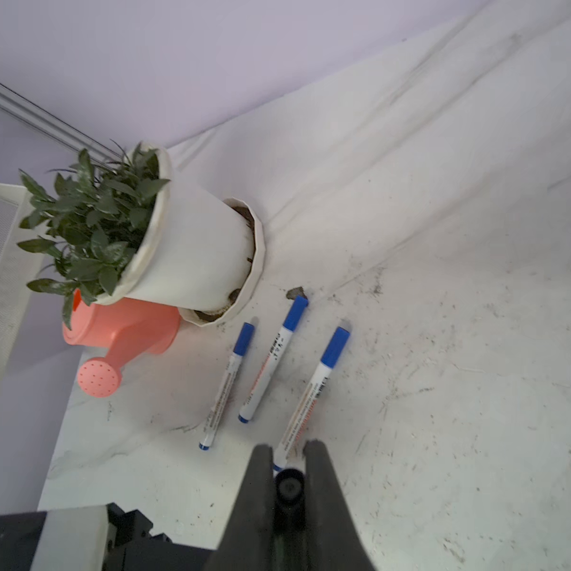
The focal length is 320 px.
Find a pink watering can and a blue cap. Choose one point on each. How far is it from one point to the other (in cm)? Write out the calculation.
Pink watering can: pixel (132, 326), depth ≈ 40.0 cm
Blue cap: pixel (341, 336), depth ≈ 28.8 cm
Gap across the image ≈ 24.2 cm
Depth gap = 40.0 - 28.8 = 11.2 cm
Total distance = sqrt(gap across the image^2 + depth gap^2) = sqrt(24.2^2 + 11.2^2) = 26.7 cm
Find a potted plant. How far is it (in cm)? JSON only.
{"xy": [141, 236], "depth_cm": 29.3}
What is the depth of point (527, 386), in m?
0.21
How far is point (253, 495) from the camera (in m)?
0.07
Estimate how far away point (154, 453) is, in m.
0.42
